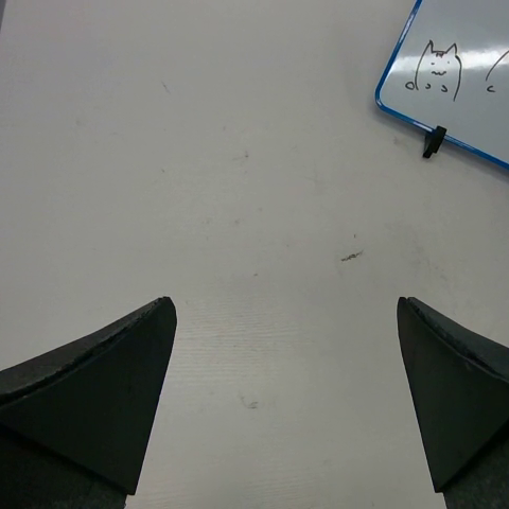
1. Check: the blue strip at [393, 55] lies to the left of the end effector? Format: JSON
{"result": false}
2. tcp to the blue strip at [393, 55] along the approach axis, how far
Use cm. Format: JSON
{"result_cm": 42.2}
